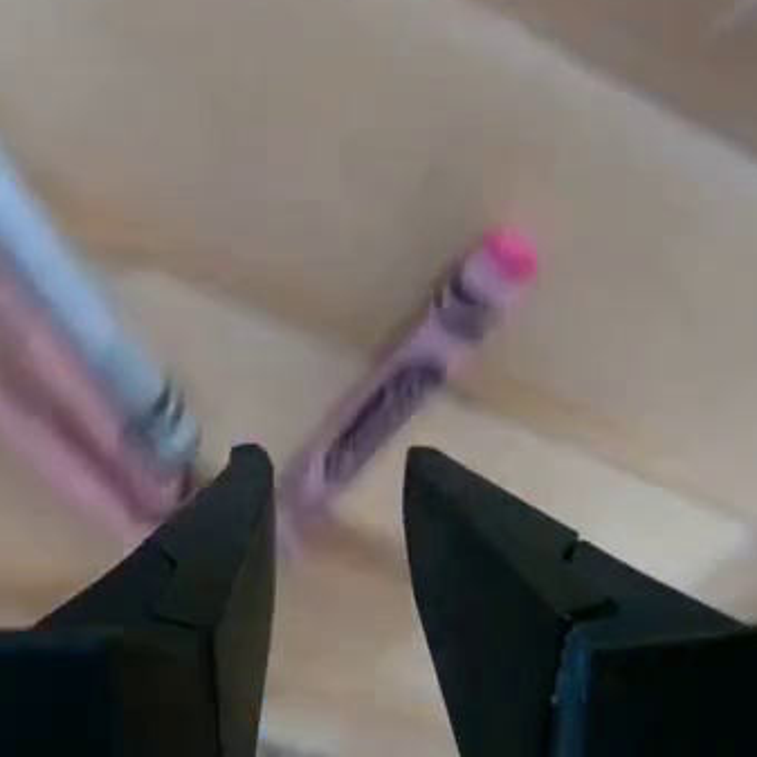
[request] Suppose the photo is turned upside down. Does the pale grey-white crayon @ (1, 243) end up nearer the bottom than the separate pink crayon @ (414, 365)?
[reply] Yes
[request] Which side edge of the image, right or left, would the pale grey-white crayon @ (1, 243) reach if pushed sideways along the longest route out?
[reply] Right
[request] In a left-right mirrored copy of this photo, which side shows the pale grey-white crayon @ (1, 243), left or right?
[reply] Right
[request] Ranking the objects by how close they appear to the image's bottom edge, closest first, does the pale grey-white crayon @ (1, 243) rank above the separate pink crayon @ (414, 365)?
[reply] No
